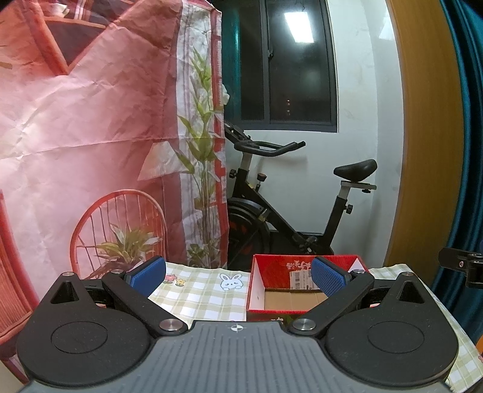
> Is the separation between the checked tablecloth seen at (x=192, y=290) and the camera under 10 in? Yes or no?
no
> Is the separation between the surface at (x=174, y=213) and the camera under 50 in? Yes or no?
yes
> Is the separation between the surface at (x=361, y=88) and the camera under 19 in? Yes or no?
no
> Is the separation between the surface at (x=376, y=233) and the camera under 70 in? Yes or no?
yes
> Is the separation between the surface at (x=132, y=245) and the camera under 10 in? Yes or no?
no
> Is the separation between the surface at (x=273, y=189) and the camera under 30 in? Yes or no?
no
